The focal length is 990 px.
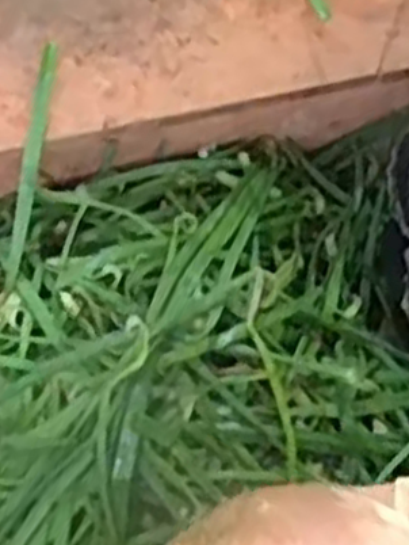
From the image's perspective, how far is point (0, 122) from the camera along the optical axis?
59.9cm

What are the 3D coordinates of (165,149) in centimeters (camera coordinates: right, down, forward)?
(-2.7, -8.7, 69.8)

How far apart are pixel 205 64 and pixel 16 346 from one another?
210mm

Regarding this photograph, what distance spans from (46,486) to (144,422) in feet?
0.235

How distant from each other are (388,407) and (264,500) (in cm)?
27.0

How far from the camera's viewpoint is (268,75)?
62.2 cm

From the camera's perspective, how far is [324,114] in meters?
0.691

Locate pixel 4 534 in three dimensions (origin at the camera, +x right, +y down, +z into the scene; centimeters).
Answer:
(-11.9, 15.5, 59.4)

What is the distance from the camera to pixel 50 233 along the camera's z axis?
2.182 feet

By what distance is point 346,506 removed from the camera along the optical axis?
0.358 m

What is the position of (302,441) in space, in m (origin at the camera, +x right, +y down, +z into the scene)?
(0.057, 0.098, 0.586)

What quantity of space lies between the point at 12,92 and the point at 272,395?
0.244m

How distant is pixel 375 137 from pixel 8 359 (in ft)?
1.007

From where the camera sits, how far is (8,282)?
623 millimetres

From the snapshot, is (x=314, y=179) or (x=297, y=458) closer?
(x=297, y=458)

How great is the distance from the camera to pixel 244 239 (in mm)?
641

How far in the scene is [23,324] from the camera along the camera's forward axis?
23.76 inches

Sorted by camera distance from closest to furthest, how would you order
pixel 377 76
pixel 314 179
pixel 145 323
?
pixel 145 323, pixel 377 76, pixel 314 179

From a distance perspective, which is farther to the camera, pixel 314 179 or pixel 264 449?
pixel 314 179

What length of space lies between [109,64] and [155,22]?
0.140 ft

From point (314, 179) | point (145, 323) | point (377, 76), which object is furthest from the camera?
point (314, 179)

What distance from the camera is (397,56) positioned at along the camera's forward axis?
0.631m
